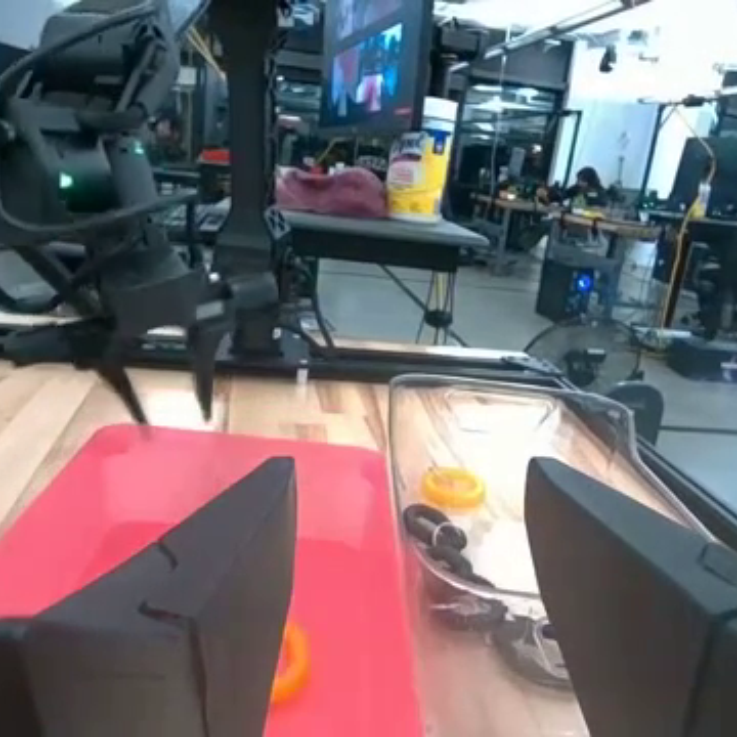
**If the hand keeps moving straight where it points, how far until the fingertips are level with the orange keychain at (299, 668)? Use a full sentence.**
To be level with the orange keychain at (299, 668), the gripper must still advance 16.8 cm.

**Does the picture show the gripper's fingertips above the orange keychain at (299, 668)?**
Yes.

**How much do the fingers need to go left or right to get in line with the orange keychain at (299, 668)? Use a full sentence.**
The lateral move that lines the hand up with the orange keychain at (299, 668) is 3.9 cm to the left.

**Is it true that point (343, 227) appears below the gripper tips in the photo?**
No.

